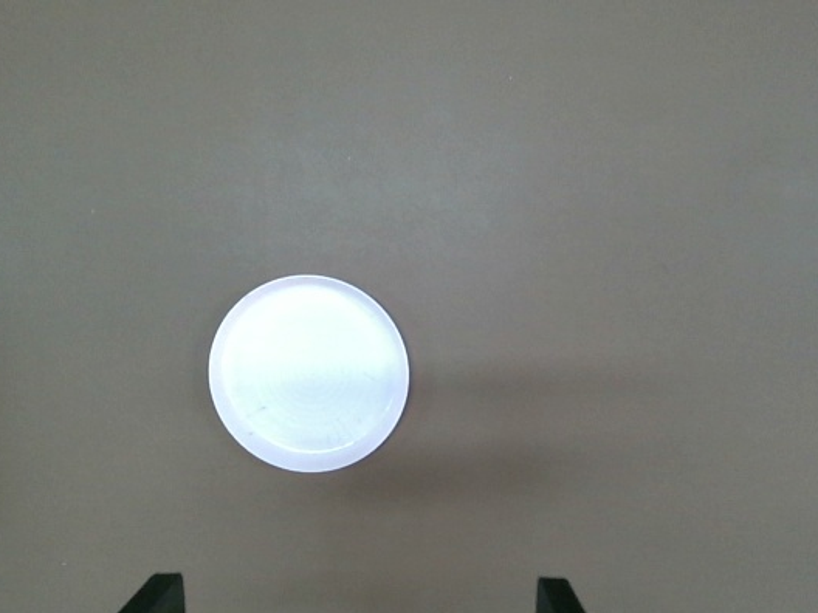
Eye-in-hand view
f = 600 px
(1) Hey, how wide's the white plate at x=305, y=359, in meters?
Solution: Something like 0.182 m.
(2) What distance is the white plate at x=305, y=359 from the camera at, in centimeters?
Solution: Roughly 55.6 cm.
